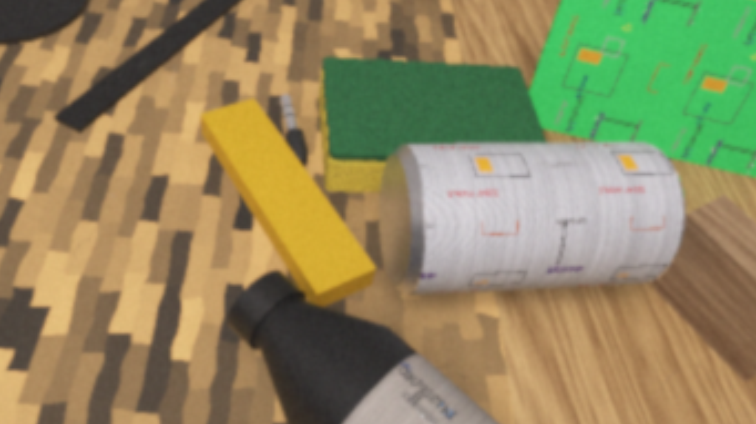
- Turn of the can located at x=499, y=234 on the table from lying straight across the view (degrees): 9
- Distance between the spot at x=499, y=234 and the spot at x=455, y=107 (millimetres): 106
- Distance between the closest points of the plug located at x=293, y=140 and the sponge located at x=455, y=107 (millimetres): 8
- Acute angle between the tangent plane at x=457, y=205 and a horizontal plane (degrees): 29
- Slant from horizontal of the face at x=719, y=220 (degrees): 0
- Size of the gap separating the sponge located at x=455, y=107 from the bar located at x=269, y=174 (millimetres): 9
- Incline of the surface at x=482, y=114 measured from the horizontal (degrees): 0
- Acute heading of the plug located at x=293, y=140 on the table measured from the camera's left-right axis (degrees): 76
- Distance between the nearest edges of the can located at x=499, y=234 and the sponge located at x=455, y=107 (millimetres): 6
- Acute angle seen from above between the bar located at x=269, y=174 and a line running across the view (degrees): 57
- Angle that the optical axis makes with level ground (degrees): 49
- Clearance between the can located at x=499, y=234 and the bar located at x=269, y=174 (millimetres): 7
